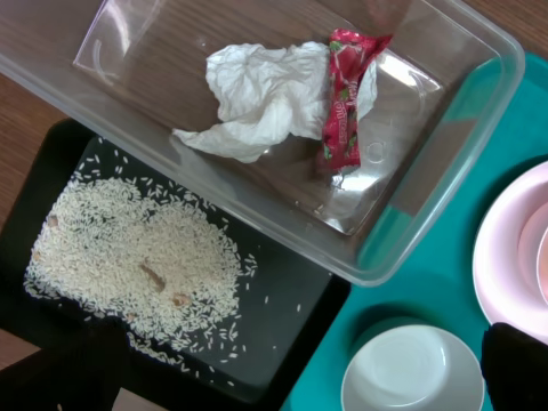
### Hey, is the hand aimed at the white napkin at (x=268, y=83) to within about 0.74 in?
No.

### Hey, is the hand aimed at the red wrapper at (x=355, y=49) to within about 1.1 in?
No.

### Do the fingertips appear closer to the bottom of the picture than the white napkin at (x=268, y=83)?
Yes.

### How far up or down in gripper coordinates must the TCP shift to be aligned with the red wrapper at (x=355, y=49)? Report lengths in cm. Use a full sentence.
In the gripper's own frame, the vertical correction needed to align with the red wrapper at (x=355, y=49) is 5.5 cm up.

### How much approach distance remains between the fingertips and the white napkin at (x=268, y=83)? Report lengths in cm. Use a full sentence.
The approach-axis offset between the TCP and the white napkin at (x=268, y=83) is 22.8 cm.

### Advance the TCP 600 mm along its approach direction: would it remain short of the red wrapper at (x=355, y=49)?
No.

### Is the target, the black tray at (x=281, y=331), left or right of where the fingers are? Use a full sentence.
Aligning the TCP with the black tray at (x=281, y=331) requires a shift to the left.

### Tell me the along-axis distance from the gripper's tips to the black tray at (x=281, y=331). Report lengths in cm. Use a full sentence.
Looking down the gripper's axis, the fingertips are behind the black tray at (x=281, y=331) by 19.1 cm.

